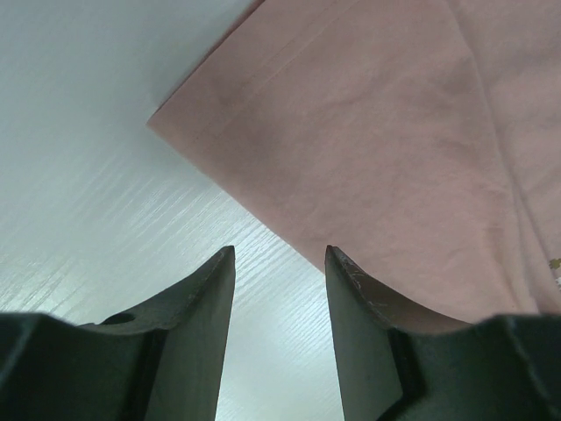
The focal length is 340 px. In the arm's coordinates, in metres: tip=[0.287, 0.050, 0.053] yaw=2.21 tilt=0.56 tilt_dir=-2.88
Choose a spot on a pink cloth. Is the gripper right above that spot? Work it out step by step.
Pink cloth: at (386, 149)
Where the gripper would land: (262, 221)
Offset right in the image: about 0.069 m
Offset up in the image: about 0.034 m
Image right, in the arm's axes = (cos(yaw), sin(yaw)) = (cos(2.21), sin(2.21)) = (-0.597, 0.803)
Image up, in the arm's axes = (-sin(yaw), cos(yaw)) = (-0.803, -0.597)
Move = offset right * image right + offset up * image up = 0.069 * (-0.597, 0.803) + 0.034 * (-0.803, -0.597) = (-0.068, 0.035) m
Target = tip + move = (0.287, 0.050) + (-0.068, 0.035) = (0.219, 0.085) m
Distance to move = sqrt((-0.068)^2 + 0.035^2) = 0.076 m
Lined up (within 0.02 m)? 0.076 >= 0.02, so no
